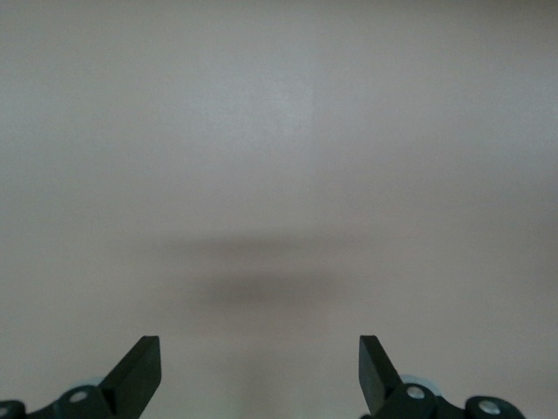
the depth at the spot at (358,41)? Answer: In camera coordinates, the spot at (358,41) has a depth of 56.2 cm.
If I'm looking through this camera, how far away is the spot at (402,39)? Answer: Relative to the camera, the spot at (402,39) sits at a depth of 56.4 cm.
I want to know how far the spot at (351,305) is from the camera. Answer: Along the camera's viewing axis, the spot at (351,305) is 63.0 cm out.
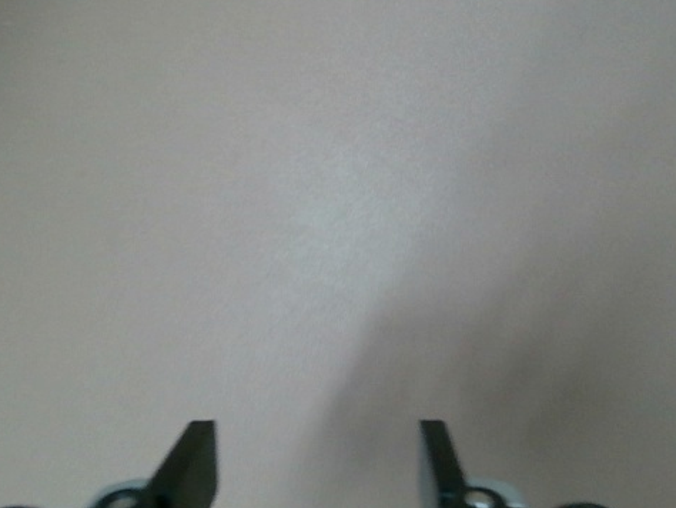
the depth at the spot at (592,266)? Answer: In camera coordinates, the spot at (592,266) has a depth of 27.2 cm.
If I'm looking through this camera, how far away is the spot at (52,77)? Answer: Relative to the camera, the spot at (52,77) sits at a depth of 31.3 cm.
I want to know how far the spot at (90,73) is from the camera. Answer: Along the camera's viewing axis, the spot at (90,73) is 31.0 cm out.
